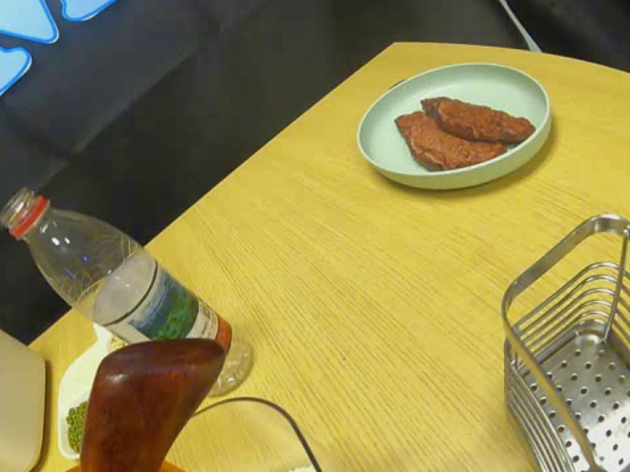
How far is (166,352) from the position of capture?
8.4cm

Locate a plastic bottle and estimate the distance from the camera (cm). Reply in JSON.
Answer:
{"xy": [120, 283], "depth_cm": 23.4}

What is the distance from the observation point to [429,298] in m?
0.311

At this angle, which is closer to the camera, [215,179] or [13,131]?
[13,131]

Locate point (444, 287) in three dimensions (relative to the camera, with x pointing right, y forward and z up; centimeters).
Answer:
(10.1, 31.1, -3.8)

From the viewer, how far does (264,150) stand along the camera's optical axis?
65.3 centimetres

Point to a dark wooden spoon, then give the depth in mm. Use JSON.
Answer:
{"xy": [142, 422], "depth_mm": 79}

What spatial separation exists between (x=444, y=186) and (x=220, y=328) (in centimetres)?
23.1

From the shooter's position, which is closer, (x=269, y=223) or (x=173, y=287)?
(x=173, y=287)

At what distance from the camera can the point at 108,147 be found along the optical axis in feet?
1.951

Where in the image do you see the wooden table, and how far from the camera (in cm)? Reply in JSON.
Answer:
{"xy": [406, 291], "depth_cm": 32.7}

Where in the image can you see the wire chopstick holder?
(605, 365)

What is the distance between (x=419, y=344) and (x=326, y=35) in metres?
0.613

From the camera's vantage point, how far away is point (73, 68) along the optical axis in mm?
533

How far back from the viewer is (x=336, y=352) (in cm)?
31.2

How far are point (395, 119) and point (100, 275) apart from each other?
1.206 ft

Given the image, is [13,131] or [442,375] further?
[13,131]

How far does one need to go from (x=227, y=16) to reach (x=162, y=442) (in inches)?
27.51

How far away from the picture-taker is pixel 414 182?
0.380m

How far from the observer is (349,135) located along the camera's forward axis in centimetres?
54.4

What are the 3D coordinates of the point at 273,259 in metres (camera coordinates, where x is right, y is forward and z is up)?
(-0.043, 0.440, -0.027)
